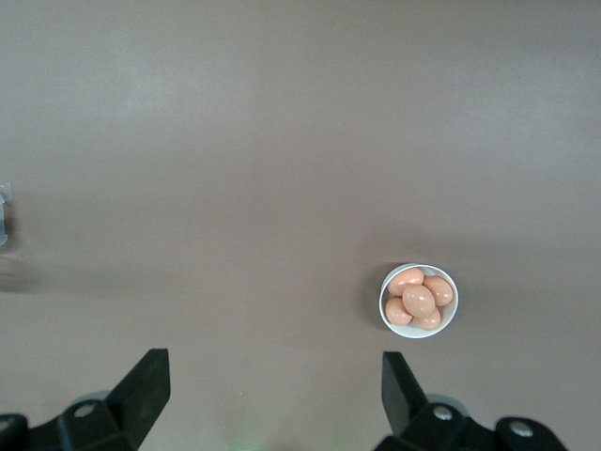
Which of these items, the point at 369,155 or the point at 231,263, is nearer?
the point at 369,155

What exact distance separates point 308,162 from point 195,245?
8.78 inches

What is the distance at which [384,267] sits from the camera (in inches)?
23.01

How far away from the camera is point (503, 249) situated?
0.57m

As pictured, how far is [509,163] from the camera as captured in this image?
21.52 inches

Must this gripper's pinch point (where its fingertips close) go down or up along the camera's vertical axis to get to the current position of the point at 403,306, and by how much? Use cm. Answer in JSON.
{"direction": "down", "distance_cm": 6.1}

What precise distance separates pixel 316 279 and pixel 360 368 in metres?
0.18

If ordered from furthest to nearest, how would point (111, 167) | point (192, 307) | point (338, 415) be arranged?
point (338, 415), point (192, 307), point (111, 167)

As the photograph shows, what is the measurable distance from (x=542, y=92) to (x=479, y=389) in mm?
492

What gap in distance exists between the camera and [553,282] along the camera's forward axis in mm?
585

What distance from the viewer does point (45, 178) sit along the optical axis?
1.846 ft

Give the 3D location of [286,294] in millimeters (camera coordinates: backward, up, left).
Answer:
(-597, -111, 26)

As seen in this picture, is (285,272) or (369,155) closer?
(369,155)

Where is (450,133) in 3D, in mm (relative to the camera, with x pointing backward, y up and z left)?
(-539, 139, -220)

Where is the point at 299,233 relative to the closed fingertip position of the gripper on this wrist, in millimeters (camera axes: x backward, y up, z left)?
(-411, 50, -5)

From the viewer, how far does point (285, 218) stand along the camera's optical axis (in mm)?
570

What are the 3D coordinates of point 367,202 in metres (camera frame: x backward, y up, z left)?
(-0.563, 0.038, -0.100)

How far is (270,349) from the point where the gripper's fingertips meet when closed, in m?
0.48

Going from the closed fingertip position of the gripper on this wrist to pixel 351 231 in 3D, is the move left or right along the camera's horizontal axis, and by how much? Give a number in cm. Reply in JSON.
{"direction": "right", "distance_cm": 8.8}

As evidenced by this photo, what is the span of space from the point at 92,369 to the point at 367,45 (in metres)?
0.70

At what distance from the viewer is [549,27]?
19.96 inches

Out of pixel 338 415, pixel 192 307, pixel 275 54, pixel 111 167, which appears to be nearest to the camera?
pixel 275 54

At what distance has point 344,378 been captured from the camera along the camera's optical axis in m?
0.63

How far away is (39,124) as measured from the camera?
545 millimetres

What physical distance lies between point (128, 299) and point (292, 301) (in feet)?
0.90

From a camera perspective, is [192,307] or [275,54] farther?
[192,307]

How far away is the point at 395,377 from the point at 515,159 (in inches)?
20.99
